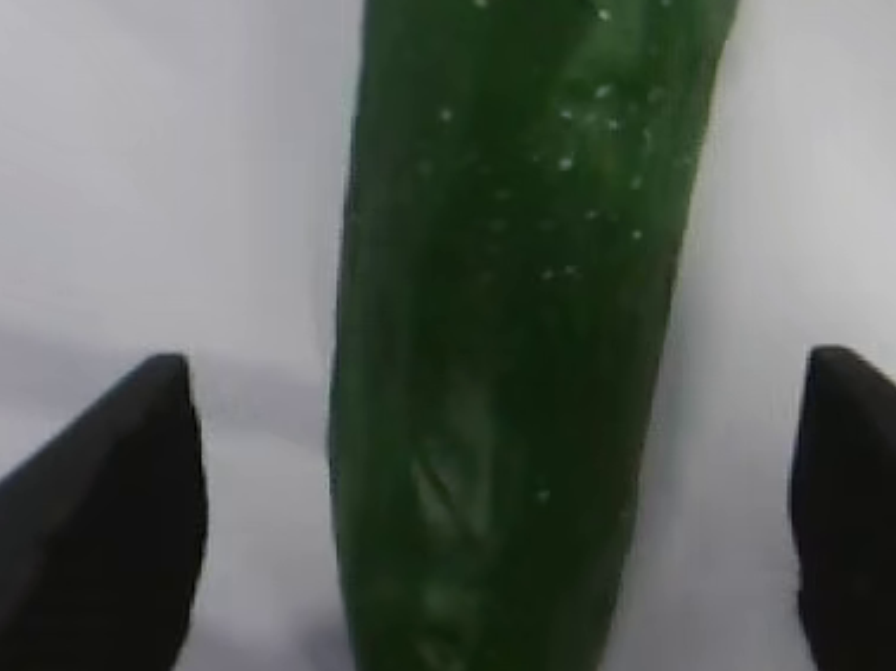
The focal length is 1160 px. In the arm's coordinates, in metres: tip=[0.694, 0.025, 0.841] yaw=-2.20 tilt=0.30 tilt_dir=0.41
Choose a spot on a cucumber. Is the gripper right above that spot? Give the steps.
Cucumber: pixel (546, 207)
Spot straight below the gripper: (528, 361)
Offset right in the image: about 0.001 m
Offset up in the image: about 0.019 m
Image right, in the arm's axes = (cos(yaw), sin(yaw)) = (cos(-2.20), sin(-2.20)) = (-0.589, -0.808)
Image up, in the arm's axes = (-sin(yaw), cos(yaw)) = (0.808, -0.589)
Move = offset right * image right + offset up * image up = 0.001 * (-0.589, -0.808) + 0.019 * (0.808, -0.589) = (0.015, -0.012) m
Goal = tip + move = (0.694, 0.025) + (0.015, -0.012) = (0.709, 0.013) m
Length of the move = sqrt(0.015^2 + (-0.012)^2) = 0.019 m
Lined up (within 0.02 m)? 0.019 < 0.02, so yes
